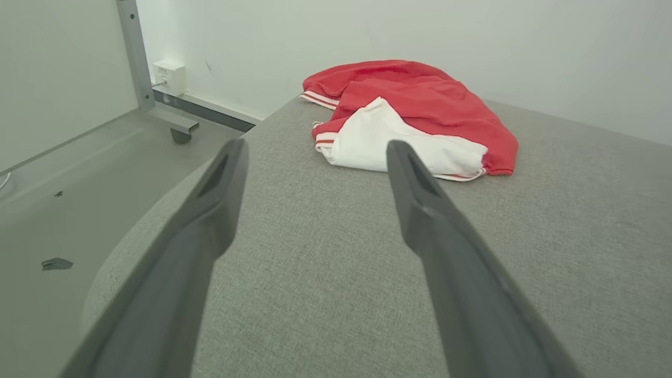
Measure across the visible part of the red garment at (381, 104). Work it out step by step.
Real size ≈ 25.3 cm
Edge pixels: (304, 90), (505, 127)
Apparent size = √((505 - 304)² + (127 - 90)²) = 204 px
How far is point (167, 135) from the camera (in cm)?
100.4
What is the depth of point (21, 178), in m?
0.810
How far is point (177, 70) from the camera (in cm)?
102.0
